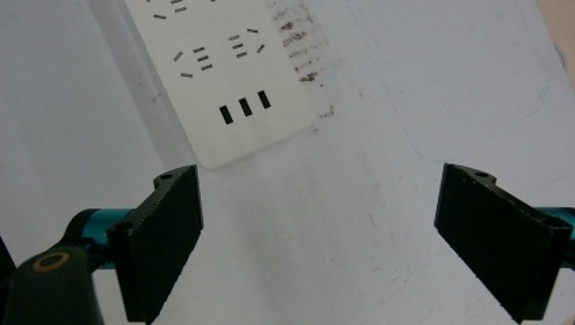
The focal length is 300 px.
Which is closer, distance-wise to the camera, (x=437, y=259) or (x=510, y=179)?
(x=437, y=259)

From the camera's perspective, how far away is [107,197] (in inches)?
7.93

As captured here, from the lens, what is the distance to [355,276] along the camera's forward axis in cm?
23.4

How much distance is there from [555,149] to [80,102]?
0.418 m

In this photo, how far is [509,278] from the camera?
0.072 metres

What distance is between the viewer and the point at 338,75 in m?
0.245

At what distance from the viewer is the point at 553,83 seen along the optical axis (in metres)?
0.295

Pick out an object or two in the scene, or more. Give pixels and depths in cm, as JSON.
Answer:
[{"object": "power strip", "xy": [231, 87], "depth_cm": 19.6}]

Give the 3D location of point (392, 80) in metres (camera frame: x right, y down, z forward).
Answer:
(0.092, -0.071, 0.256)

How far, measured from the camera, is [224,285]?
21.3 cm

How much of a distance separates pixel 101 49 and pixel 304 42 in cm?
15.1

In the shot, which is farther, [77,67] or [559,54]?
[559,54]

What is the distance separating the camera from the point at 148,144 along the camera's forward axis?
21.0 cm

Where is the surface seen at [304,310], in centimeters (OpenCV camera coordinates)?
(1.3, 11.3, 22.3)

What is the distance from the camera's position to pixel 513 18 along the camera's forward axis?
291 mm

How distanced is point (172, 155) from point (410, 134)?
0.195 metres

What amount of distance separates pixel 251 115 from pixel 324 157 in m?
0.072

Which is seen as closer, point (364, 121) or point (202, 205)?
point (202, 205)
